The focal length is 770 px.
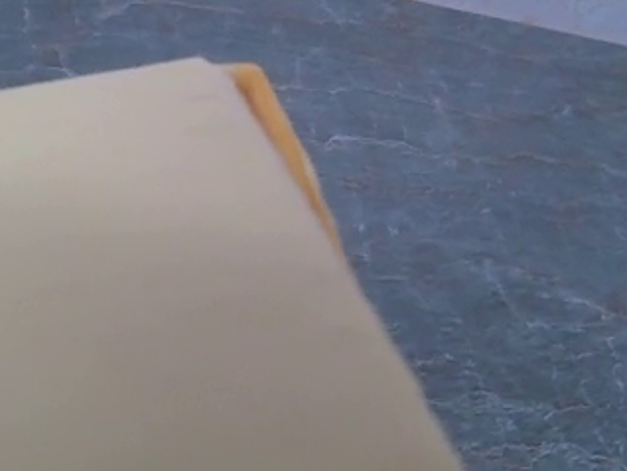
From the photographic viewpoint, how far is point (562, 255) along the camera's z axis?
0.980ft

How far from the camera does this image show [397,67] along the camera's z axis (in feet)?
1.248

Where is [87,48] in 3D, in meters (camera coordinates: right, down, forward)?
(-0.104, -0.086, 0.345)

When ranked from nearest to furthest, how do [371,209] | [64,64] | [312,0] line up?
[371,209], [64,64], [312,0]

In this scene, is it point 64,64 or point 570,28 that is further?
point 570,28

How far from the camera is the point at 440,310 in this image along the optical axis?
266 mm

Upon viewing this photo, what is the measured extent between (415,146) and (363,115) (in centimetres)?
2.9

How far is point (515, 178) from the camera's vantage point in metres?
0.330

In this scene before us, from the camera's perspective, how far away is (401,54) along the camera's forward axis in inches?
15.41

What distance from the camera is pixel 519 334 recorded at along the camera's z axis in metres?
0.265

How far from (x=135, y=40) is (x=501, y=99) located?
7.04 inches

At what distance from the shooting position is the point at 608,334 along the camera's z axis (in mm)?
272

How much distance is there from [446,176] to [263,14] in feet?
0.469

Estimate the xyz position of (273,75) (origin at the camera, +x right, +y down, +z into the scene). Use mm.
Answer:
(-19, -75, 356)

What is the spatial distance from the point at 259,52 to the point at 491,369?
195 mm

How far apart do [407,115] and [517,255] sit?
0.299 feet

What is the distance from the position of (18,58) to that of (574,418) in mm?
264

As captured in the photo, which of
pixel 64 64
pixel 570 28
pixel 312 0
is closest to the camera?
pixel 64 64

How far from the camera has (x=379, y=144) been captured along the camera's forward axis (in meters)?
0.330

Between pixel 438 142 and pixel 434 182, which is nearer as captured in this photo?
pixel 434 182

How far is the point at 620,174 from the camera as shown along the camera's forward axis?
0.346m

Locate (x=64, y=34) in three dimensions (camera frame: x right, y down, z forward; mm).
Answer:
(-116, -94, 350)
